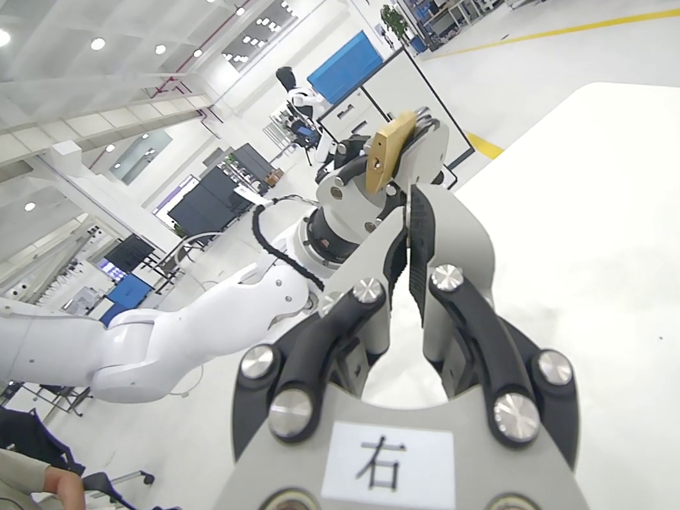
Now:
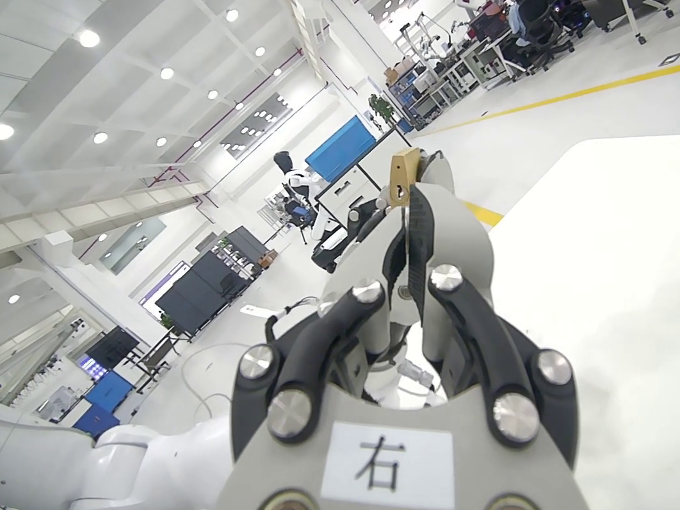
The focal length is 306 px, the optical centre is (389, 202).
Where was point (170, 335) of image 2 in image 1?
[183, 243]
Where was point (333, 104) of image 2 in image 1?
[342, 13]
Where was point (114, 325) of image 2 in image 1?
[130, 233]
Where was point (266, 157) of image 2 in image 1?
[269, 71]
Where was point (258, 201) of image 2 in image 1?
[263, 118]
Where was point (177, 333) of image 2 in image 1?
[190, 242]
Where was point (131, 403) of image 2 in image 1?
[151, 302]
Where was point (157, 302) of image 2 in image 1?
[169, 212]
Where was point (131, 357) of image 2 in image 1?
[148, 262]
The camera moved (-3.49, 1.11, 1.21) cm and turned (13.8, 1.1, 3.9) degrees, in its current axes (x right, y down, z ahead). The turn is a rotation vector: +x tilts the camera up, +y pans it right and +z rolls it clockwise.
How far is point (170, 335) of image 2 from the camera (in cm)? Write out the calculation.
Match in image 1: (183, 243)
Lens distortion: too large to triangulate
Estimated depth ≈ 573.5 cm
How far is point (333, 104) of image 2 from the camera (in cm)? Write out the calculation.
Match in image 1: (342, 13)
Lens distortion: small
With the camera's turn undone = (342, 13) rotated by (-13.8, -1.1, -3.9) degrees = (332, 106)
Parallax in y = 106 - 104 = 2 px, too small to triangulate
Estimated depth ≈ 690.2 cm
